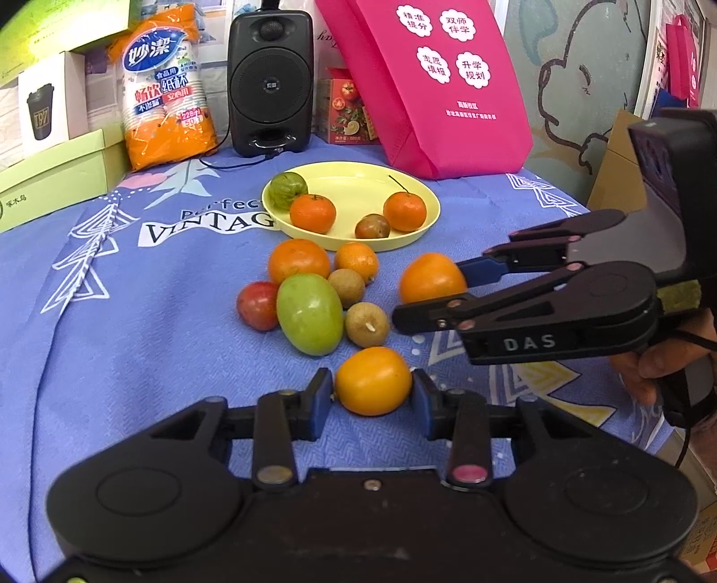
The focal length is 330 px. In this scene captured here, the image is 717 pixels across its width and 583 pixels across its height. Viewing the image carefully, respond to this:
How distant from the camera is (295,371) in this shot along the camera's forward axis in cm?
18.0

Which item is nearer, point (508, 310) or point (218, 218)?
point (508, 310)

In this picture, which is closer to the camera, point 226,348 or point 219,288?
point 226,348

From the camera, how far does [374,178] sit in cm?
39.8

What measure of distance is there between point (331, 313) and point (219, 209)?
21.3cm

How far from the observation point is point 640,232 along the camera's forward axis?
0.402ft

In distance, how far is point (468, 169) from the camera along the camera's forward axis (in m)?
0.452

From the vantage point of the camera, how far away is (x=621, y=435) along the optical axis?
0.485 ft

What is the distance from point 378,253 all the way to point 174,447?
0.239 meters

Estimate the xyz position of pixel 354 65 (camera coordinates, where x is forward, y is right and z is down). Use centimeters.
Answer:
(41.4, -2.4, -34.6)

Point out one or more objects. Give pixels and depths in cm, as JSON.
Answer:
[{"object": "small orange", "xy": [373, 380], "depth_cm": 13.9}, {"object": "worktop", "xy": [134, 358], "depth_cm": 16.4}]

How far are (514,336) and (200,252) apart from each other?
0.247 metres

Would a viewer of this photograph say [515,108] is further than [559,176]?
No

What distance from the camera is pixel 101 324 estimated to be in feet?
0.591

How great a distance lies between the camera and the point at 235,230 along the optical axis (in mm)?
290

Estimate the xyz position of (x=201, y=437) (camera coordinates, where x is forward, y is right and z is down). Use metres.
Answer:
(0.069, -0.041, 0.034)

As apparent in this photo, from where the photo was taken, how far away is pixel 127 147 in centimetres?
37.2

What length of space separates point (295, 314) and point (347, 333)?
0.125 feet
